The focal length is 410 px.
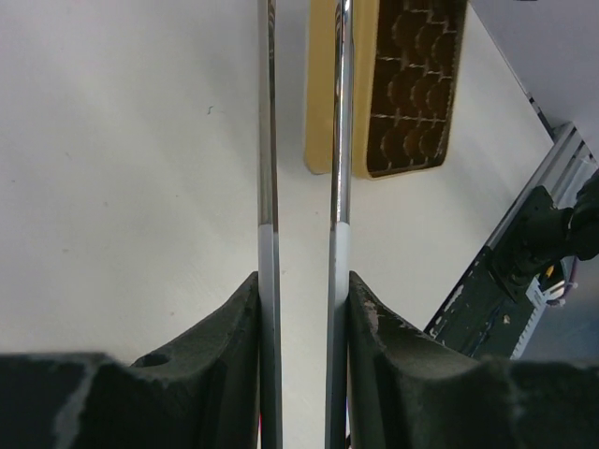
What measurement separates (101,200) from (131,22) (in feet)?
0.528

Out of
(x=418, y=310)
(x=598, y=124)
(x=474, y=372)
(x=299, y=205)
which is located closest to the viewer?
(x=474, y=372)

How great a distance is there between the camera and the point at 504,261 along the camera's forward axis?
51.4 centimetres

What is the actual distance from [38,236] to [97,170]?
0.204 ft

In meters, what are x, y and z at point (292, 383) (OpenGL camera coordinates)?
(-0.006, -0.136, -0.344)

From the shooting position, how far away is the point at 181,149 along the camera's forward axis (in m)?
0.344

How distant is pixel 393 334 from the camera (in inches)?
3.41

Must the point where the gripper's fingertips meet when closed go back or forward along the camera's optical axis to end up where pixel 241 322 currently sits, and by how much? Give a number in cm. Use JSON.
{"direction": "back", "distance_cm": 5.4}

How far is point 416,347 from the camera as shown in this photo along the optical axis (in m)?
0.079

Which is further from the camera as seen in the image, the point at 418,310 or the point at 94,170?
the point at 418,310

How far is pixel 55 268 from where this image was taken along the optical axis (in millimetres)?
280

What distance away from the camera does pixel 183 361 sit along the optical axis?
0.232ft

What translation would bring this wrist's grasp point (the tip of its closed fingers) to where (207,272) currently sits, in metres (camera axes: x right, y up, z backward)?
(-0.077, -0.020, -0.181)

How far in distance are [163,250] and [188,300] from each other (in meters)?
0.044

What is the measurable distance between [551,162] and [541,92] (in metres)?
0.154

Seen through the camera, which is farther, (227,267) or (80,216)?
(227,267)

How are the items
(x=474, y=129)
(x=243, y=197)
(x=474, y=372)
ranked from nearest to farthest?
(x=474, y=372) < (x=243, y=197) < (x=474, y=129)

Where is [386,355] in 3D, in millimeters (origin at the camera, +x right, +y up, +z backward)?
(15, -23, -71)

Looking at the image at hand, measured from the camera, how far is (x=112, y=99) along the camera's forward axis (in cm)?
32.5

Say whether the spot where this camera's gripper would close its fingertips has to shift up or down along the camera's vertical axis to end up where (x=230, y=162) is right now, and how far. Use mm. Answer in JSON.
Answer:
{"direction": "up", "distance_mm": 75}

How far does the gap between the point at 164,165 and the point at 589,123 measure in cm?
73.5

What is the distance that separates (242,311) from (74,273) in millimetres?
233

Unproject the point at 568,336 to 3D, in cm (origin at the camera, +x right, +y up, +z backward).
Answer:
(38.2, -15.9, -55.9)

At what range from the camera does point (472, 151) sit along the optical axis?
0.548 metres

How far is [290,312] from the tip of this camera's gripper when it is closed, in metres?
0.217

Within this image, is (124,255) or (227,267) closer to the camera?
(124,255)

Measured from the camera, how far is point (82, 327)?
28.0 centimetres
